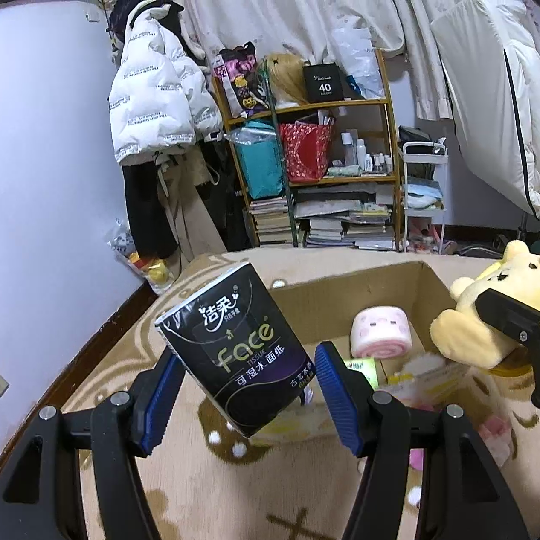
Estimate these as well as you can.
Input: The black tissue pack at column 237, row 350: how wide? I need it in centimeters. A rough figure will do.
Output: 4 centimeters wide.
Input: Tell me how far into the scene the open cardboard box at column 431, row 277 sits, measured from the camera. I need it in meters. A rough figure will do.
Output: Close to 0.26 meters.
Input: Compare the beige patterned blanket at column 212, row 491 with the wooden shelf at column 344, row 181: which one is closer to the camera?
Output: The nearer one is the beige patterned blanket.
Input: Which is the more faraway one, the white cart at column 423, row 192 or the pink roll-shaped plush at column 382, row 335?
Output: My answer is the white cart.
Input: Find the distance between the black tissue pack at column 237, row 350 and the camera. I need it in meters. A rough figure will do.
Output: I'd estimate 0.10 meters.
